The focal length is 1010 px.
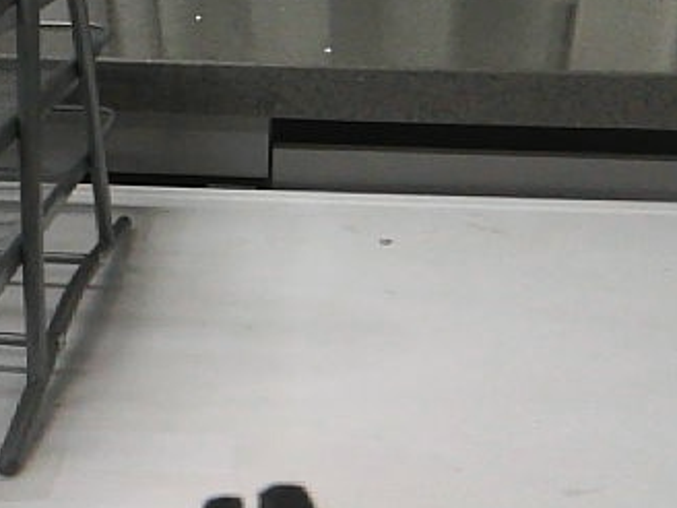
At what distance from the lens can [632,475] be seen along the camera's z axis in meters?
0.455

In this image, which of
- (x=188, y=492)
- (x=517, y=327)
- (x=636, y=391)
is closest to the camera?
(x=188, y=492)

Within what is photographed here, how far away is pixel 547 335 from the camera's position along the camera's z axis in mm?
570

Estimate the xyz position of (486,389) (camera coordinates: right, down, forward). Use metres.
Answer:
(0.073, 0.067, 0.513)

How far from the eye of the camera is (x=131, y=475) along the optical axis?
0.430 metres

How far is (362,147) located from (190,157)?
0.409 ft

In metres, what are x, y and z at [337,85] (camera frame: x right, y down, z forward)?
(-0.001, -0.116, 0.712)

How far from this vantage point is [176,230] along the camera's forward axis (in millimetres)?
676

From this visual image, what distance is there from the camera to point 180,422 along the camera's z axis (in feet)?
1.540

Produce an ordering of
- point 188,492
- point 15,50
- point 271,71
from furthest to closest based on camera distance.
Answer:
point 271,71 > point 15,50 > point 188,492

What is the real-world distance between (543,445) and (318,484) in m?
0.109

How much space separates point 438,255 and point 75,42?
10.33 inches

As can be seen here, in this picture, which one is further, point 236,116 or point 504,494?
point 236,116

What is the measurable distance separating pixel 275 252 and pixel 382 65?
16.7 cm

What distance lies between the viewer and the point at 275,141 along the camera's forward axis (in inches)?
29.04

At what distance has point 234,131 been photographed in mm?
728

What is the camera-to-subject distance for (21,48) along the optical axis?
0.440 meters

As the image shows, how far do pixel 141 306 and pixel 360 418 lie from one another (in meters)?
0.160

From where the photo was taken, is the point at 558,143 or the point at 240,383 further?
the point at 558,143

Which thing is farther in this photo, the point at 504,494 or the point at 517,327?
the point at 517,327

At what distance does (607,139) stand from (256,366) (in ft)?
1.169

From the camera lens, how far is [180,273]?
0.615 m

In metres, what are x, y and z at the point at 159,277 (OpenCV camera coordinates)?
(-0.108, 0.014, 0.610)
